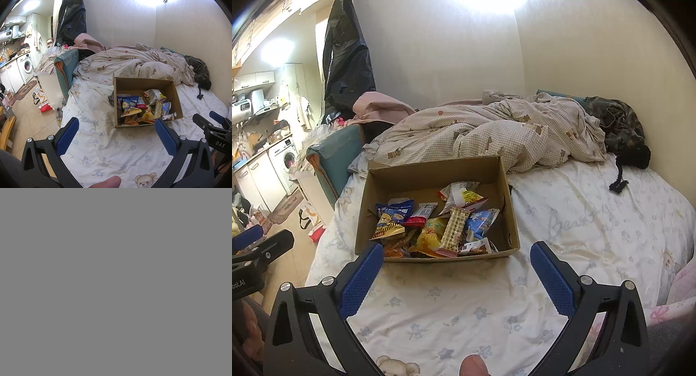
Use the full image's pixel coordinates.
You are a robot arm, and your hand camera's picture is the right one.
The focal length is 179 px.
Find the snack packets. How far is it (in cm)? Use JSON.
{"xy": [435, 226], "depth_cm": 32.9}
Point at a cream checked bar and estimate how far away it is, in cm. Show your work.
Location: (455, 231)
Edges: (445, 256), (462, 208)
Span in the image = sqrt((462 - 445)^2 + (256 - 208)^2) = 51 px
Real span: about 9.4 cm
Distance = focal length * real span / span in the image = 179 * 9.4 / 51 = 33.0 cm
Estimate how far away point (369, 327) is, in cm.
21.5
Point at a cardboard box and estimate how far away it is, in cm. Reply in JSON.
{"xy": [510, 214], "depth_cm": 29.2}
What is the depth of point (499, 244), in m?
0.34
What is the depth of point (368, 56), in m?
0.85
